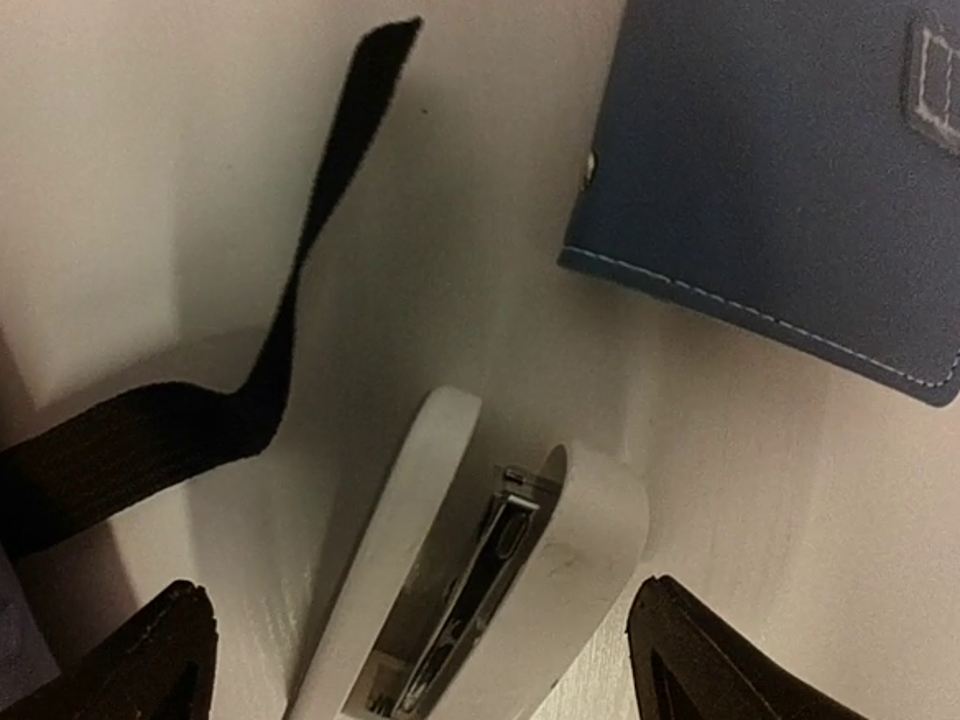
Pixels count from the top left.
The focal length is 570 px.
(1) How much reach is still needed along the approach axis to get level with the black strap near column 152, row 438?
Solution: About 0.026 meters.
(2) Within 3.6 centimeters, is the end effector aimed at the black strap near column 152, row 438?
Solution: no
